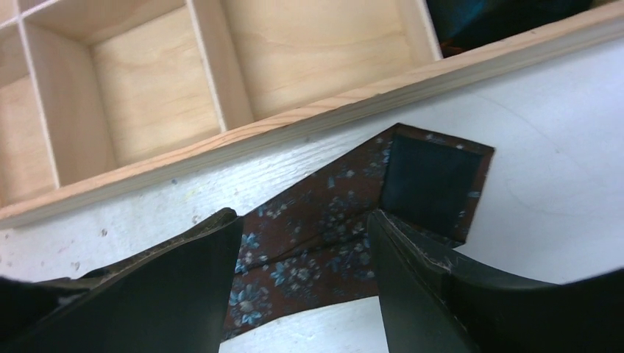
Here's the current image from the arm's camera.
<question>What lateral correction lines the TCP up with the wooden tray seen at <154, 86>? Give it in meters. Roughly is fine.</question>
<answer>To line the gripper up with the wooden tray seen at <154, 86>, it needs to move 0.11 meters to the left.</answer>
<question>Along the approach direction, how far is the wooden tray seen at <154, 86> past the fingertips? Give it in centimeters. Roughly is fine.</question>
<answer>In the gripper's forward direction, the gap from the tips to the wooden tray seen at <154, 86> measures 11 centimeters.</answer>
